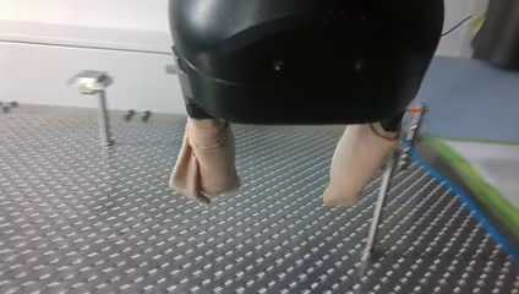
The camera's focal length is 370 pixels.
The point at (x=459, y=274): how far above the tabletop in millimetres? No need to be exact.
It's 0 mm up.
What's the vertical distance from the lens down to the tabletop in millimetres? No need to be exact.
The camera is at 254 mm.
